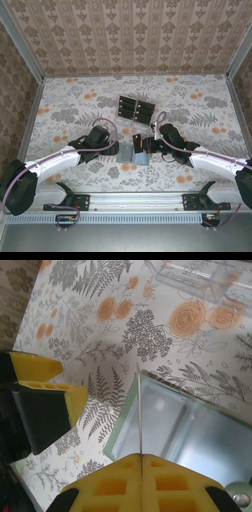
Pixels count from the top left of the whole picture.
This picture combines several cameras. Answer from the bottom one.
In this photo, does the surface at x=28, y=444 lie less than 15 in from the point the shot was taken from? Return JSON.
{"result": true}
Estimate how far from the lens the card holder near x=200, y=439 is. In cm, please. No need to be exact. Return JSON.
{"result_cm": 18}
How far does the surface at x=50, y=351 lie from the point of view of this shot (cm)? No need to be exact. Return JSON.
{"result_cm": 41}
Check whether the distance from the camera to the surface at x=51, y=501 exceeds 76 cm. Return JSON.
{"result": false}
